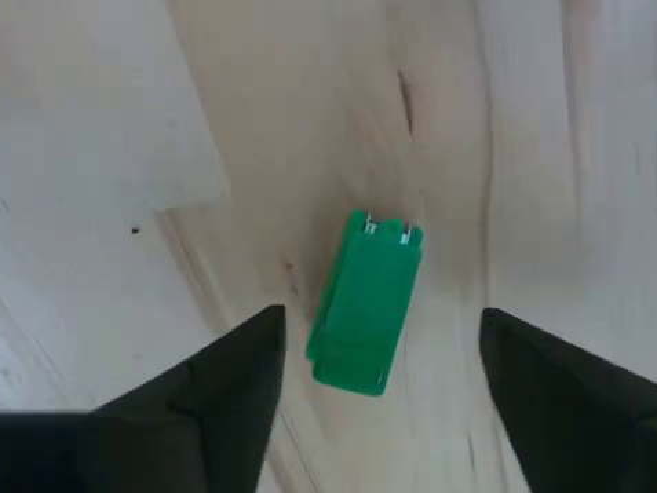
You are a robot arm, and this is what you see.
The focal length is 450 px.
Okay, the spot at 300,350 versus the spot at 261,83: which one's closer to the camera? -> The spot at 261,83
What distance is the spot at 236,161 from the camera at? Round it. -> 4 in
Report the depth value at the spot at 544,194. Round it. -> 4 in
